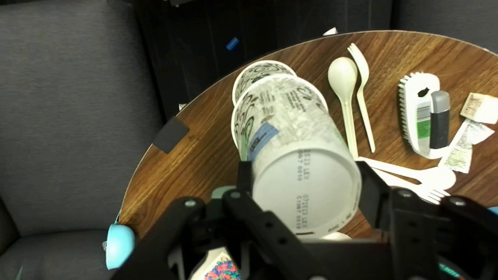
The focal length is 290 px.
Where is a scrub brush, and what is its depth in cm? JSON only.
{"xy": [424, 101], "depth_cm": 33.3}
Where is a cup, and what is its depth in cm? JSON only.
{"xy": [306, 187], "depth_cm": 14.9}
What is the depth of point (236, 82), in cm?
33.4
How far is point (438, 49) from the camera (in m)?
0.36
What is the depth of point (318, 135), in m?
0.15
